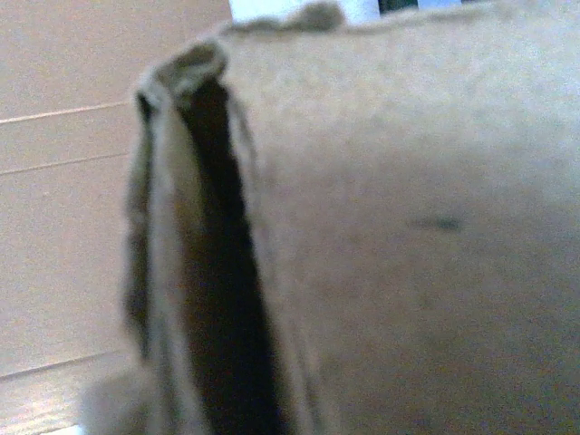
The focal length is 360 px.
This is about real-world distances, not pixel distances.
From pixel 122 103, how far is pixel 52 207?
10.8 centimetres

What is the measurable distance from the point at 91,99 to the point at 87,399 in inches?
9.83

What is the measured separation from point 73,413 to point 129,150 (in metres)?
0.21

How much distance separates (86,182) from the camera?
0.30 m

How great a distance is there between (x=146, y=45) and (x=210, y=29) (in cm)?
6.1

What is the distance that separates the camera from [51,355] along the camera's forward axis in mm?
277

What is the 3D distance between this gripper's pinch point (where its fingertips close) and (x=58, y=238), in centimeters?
27.4

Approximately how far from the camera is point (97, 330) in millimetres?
283

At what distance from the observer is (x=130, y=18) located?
327mm

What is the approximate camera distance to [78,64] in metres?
0.32

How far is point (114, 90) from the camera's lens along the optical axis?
1.032 feet

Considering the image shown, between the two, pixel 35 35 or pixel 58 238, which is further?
pixel 35 35

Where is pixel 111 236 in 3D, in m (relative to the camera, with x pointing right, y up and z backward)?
(-0.144, -0.014, -0.295)

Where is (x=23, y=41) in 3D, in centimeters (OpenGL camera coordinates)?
(-23.3, 15.8, -31.4)

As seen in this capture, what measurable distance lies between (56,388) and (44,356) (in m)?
0.03

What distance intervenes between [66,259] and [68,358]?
78 mm

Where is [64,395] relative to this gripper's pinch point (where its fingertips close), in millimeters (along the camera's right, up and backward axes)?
(-171, -102, -180)

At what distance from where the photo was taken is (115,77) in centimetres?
31.6

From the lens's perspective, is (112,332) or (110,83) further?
(110,83)

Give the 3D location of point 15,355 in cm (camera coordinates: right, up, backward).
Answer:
(-21.0, -10.7, -27.5)

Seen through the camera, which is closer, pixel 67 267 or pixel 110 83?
pixel 67 267

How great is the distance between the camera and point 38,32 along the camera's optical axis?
0.32 meters

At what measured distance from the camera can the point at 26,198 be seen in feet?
0.96

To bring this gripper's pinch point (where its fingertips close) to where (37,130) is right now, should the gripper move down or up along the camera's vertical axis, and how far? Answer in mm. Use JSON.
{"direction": "up", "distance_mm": 112}
